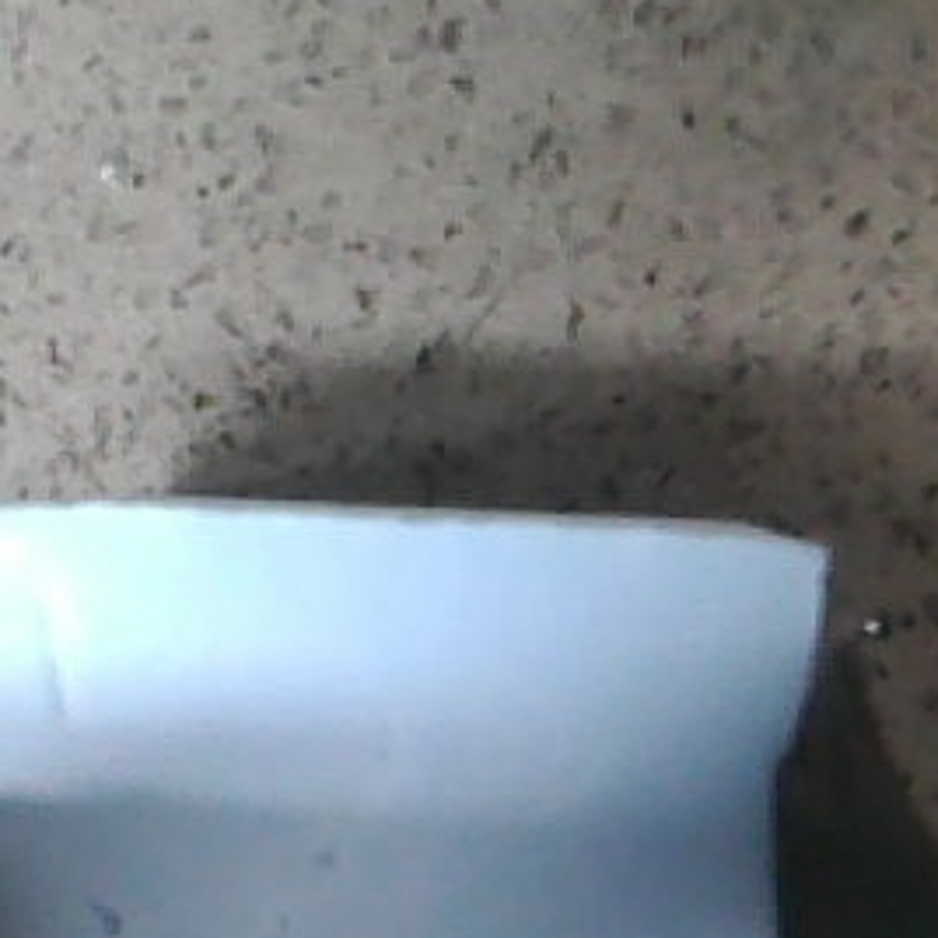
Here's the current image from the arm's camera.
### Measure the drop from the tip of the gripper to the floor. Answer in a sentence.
The drop is 57 millimeters.

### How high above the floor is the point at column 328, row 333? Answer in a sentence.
It's 0 millimeters up.

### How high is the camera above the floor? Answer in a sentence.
The camera is at 175 millimeters.

